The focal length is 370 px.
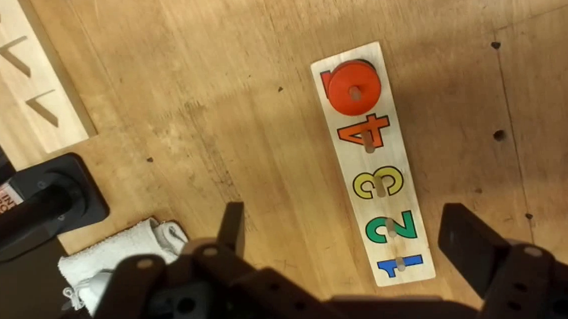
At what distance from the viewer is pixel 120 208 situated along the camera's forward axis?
371 millimetres

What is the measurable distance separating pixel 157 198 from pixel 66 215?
3.88 inches

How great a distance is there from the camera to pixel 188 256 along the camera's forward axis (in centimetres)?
11.4

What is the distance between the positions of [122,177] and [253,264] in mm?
156

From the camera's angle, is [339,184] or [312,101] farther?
[339,184]

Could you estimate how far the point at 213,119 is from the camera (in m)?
0.32

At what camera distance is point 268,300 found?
8.5 cm

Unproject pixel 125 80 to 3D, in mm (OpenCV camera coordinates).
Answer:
(-141, -70, 322)

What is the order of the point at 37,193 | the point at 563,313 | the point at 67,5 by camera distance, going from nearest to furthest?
the point at 563,313, the point at 67,5, the point at 37,193

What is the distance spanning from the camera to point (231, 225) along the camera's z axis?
131mm

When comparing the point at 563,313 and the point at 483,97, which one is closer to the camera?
the point at 563,313

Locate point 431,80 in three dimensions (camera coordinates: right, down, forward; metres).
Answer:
(0.114, -0.061, 0.287)

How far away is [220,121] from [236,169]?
1.86 inches

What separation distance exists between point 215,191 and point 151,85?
4.39 inches

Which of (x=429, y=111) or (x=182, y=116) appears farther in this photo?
(x=182, y=116)

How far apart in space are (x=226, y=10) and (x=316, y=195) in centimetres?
17.4

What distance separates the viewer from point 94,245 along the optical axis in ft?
1.27

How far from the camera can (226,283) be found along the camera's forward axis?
0.10m

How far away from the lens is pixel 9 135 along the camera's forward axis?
1.161ft

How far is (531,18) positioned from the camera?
26.4cm

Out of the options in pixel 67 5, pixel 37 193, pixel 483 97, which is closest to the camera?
pixel 483 97

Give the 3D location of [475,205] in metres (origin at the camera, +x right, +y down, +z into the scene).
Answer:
(0.163, 0.039, 0.316)

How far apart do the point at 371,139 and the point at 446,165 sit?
6.5 centimetres
